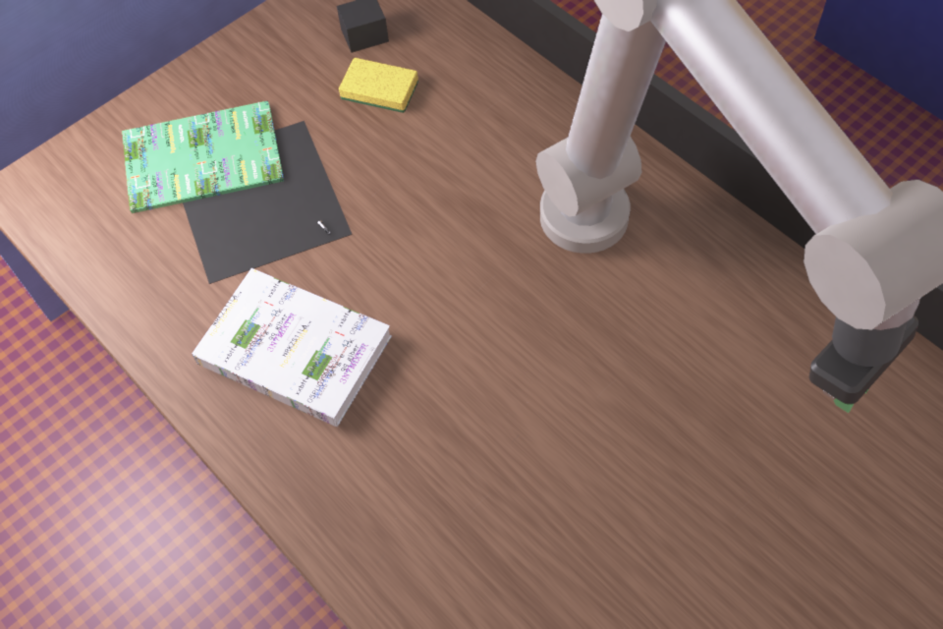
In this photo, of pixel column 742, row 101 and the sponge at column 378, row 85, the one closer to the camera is pixel column 742, row 101.
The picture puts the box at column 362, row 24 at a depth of 1.82m.
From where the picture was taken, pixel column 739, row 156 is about 1.60m away.
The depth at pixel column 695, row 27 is 1.09m.
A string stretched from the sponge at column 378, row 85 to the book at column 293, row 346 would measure 0.51m.
